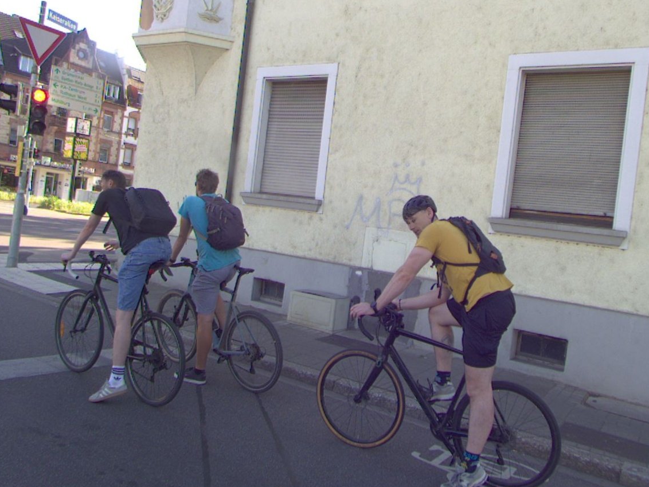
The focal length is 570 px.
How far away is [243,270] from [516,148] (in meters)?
3.77

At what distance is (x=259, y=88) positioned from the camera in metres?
8.88

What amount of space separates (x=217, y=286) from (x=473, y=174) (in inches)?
139

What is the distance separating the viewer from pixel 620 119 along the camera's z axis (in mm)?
6119

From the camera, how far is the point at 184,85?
9.77 m

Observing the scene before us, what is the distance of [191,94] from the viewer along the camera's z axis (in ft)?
31.9

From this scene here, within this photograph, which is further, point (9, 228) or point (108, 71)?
point (108, 71)

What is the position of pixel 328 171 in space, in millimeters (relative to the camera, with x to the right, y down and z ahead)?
(65, -995, 8095)

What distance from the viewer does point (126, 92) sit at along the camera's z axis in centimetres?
6794

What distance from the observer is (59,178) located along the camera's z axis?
6246cm

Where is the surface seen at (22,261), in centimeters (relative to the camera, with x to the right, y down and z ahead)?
(-586, 33, 1135)

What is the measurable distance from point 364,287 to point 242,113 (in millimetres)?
3469

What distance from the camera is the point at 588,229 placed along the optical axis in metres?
5.99

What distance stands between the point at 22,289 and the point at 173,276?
5.43m

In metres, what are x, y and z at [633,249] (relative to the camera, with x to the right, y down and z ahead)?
(3.30, 0.06, 5.86)

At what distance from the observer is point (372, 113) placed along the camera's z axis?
772 cm

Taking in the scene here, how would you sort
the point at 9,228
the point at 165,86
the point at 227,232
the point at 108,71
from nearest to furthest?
the point at 227,232
the point at 165,86
the point at 9,228
the point at 108,71

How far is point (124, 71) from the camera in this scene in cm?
6867

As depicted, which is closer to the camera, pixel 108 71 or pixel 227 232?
pixel 227 232

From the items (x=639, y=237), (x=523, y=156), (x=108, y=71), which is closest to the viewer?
(x=639, y=237)

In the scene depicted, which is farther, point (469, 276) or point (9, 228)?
point (9, 228)

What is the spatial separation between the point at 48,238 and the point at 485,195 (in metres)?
14.9

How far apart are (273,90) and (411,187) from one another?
2966 mm
